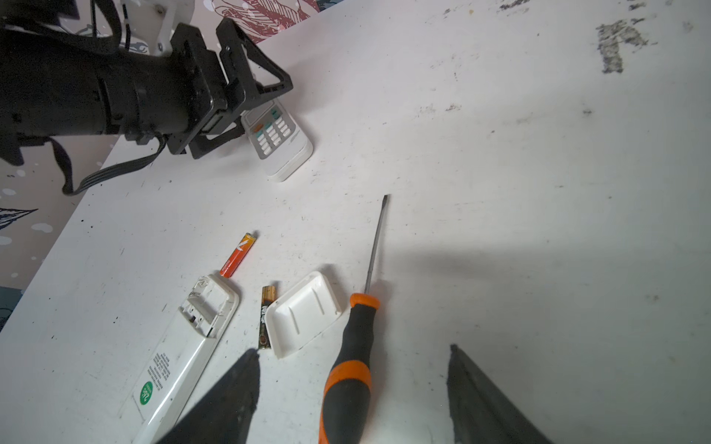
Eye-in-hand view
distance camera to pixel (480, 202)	16 cm
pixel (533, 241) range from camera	14 cm
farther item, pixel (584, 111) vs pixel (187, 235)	pixel (187, 235)
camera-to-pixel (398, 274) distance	17 cm
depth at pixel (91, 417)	24 cm
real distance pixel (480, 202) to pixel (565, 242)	5 cm
